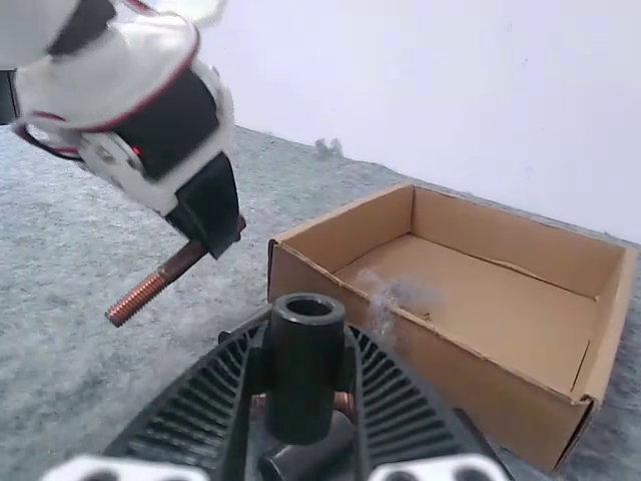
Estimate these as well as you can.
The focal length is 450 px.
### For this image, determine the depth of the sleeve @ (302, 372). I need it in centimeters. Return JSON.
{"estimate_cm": 10.7}

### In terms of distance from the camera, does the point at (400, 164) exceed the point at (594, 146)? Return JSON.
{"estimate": true}

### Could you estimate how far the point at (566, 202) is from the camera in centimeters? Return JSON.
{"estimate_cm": 40.3}

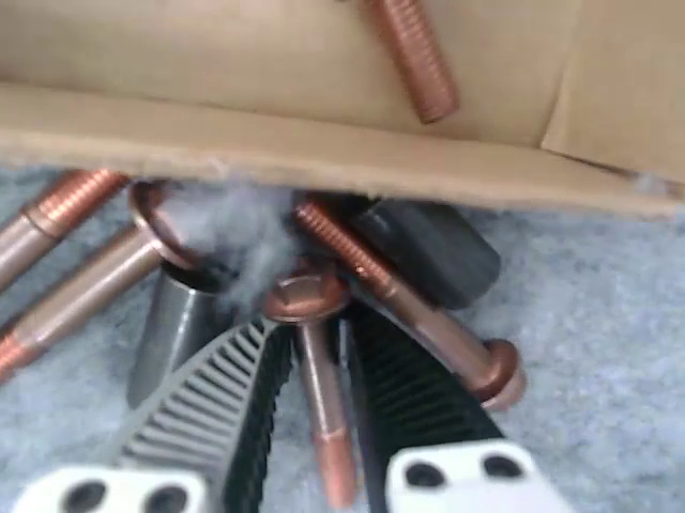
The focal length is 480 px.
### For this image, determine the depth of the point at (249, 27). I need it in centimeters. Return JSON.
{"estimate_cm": 9.3}

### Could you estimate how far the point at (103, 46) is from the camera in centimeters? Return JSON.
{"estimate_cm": 9.2}

